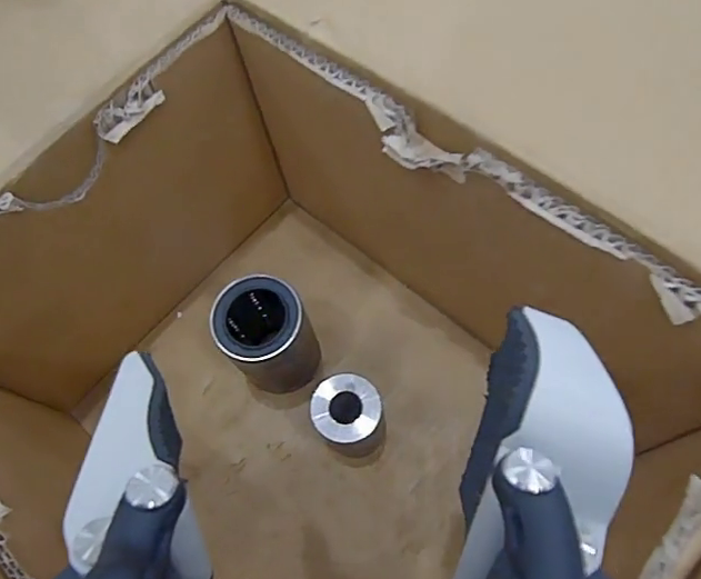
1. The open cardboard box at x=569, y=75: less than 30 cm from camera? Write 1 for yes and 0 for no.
1
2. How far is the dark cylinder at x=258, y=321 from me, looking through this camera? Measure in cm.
30.8
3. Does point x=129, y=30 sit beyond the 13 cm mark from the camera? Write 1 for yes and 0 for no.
1
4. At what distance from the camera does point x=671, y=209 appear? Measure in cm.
18.4
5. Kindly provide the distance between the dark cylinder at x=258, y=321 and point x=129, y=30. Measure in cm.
15.7
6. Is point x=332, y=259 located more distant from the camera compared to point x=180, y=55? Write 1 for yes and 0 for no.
1
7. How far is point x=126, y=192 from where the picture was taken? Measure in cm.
28.2
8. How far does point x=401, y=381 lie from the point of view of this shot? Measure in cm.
32.8
